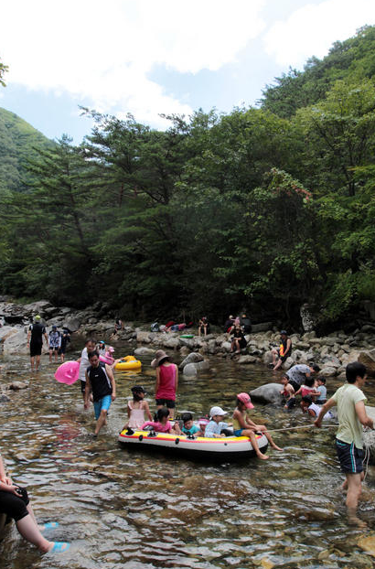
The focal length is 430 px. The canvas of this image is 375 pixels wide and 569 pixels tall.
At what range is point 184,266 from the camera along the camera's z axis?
25.2m

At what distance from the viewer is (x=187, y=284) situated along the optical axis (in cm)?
2456

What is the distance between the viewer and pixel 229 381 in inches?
505

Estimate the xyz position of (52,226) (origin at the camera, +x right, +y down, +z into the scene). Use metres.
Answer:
(-11.33, -4.90, 35.71)

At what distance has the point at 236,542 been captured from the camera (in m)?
4.26

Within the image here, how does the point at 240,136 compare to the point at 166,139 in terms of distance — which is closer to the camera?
the point at 240,136

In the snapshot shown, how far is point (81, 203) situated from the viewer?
32.8 metres

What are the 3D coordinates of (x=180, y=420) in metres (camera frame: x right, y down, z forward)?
(-0.13, 2.49, 8.06)

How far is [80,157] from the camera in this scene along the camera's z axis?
1105 inches

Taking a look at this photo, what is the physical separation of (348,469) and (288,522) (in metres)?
0.85

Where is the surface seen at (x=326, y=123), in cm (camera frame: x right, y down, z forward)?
(518, -600, 1563)

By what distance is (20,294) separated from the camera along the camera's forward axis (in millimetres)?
48915

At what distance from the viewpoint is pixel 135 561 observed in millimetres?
3934

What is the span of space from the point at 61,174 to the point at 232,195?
18685 millimetres

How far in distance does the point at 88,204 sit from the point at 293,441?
26.6m

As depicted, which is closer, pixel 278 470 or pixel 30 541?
pixel 30 541

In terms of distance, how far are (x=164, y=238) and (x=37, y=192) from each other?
46.6 ft

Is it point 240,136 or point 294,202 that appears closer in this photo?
point 294,202

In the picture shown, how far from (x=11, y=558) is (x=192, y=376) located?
32.9ft

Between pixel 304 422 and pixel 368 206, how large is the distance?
8419mm

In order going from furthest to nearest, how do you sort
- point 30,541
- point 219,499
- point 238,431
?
point 238,431 → point 219,499 → point 30,541

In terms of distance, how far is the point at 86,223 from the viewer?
3379cm

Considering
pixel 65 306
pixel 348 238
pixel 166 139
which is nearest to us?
pixel 348 238
